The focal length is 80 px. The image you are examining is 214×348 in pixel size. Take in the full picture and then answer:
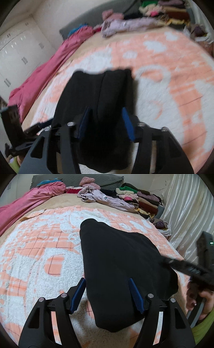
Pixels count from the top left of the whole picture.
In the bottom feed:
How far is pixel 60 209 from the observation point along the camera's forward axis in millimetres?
367

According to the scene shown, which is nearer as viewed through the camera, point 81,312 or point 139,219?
point 81,312

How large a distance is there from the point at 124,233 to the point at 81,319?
0.720 ft

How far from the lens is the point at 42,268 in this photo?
0.14m

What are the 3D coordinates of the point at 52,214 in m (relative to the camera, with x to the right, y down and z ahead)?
(-0.283, -0.230, 0.308)

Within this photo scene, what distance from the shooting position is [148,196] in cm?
119.6

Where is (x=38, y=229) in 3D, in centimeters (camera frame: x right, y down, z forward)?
(-25.1, -10.8, 21.1)

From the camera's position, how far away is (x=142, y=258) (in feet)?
0.51

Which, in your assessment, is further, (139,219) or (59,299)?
(139,219)

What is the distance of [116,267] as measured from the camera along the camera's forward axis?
12.5cm

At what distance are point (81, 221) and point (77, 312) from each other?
1.040 ft

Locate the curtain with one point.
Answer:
[187, 214]

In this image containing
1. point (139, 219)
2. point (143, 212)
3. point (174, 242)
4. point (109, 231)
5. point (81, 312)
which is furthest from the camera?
point (143, 212)

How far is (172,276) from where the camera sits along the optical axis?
145 mm

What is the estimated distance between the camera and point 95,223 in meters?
0.20

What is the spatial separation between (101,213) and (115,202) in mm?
367

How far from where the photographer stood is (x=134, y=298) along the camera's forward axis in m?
0.09

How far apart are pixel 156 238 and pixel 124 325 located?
470 mm
